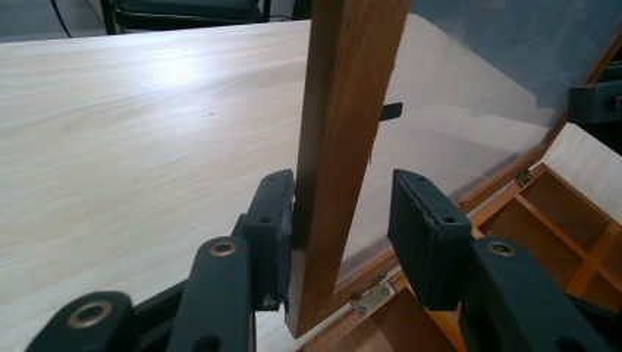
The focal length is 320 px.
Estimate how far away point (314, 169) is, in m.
0.072
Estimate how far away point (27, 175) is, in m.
0.196
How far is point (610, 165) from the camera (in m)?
0.414
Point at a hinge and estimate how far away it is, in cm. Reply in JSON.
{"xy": [370, 297], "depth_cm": 15.2}
